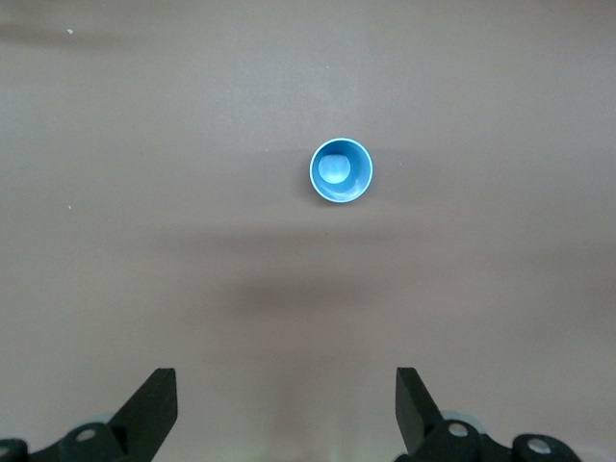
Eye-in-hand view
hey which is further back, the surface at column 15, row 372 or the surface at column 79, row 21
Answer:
The surface at column 15, row 372.
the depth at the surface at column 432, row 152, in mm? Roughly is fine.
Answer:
Around 561 millimetres.
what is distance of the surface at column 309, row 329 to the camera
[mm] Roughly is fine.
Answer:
Around 605 millimetres.
